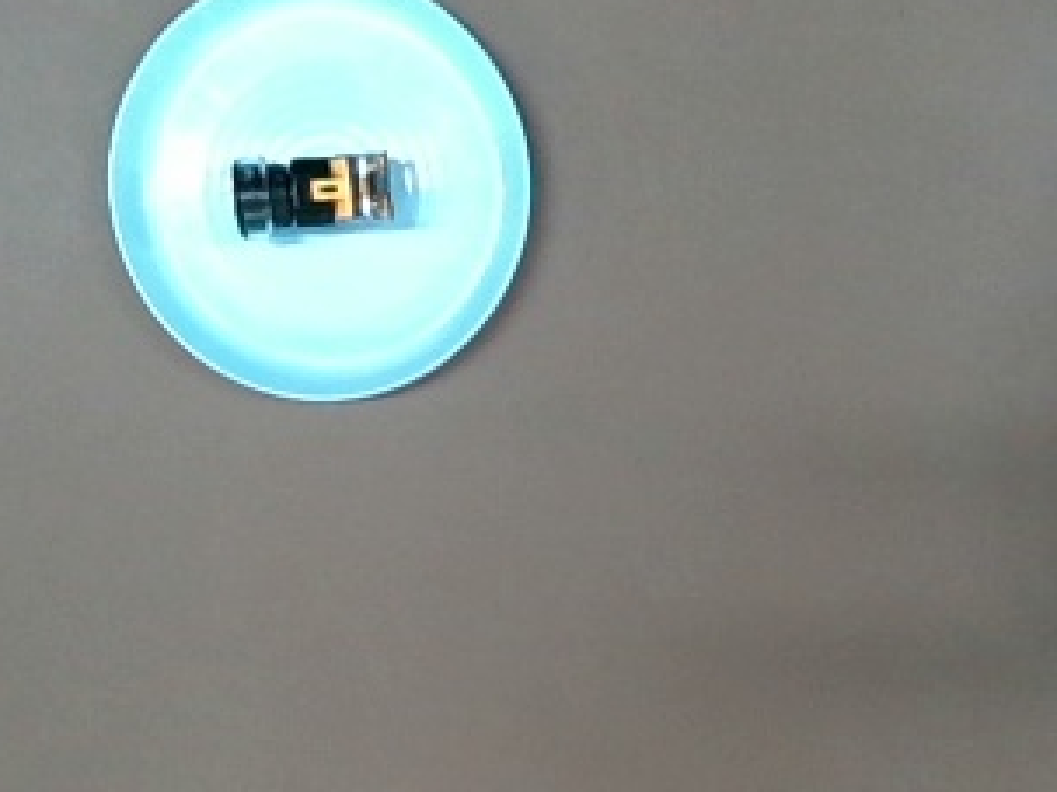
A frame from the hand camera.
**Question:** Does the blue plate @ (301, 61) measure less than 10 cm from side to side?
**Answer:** no

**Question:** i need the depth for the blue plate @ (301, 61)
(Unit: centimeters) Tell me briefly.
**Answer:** It's about 58.9 cm away.

